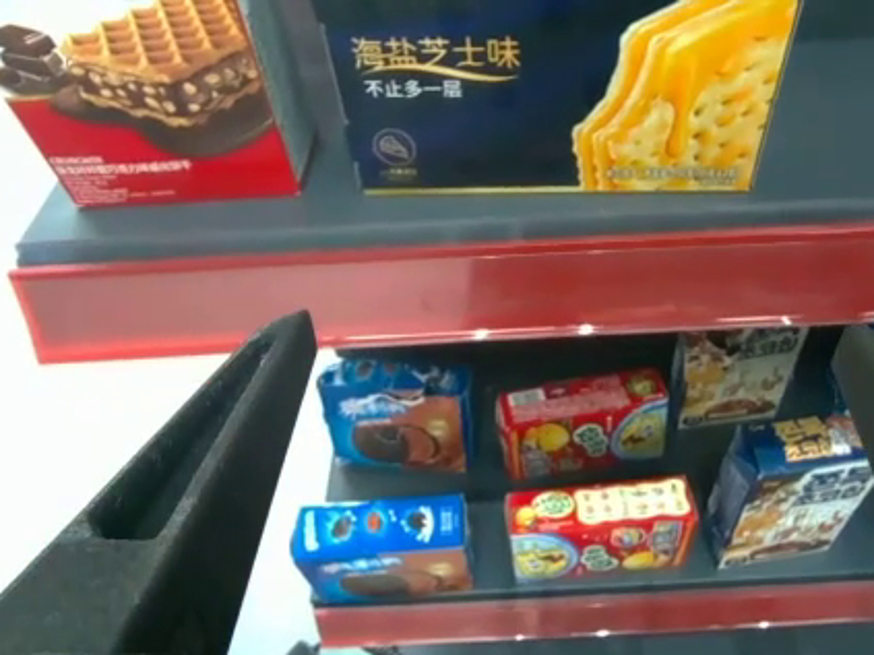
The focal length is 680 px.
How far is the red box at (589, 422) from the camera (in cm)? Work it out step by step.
Physical size: about 15.0 cm
Edge pixels: (501, 437), (666, 410)
Size in the image = sqrt((666 - 501)^2 + (437 - 410)^2) = 167 px
Distance from the camera = focal length * physical size / size in the image = 680 * 15.0 / 167 = 61.1 cm
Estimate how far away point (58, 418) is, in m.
1.457
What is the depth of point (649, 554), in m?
0.573
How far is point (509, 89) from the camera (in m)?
0.238
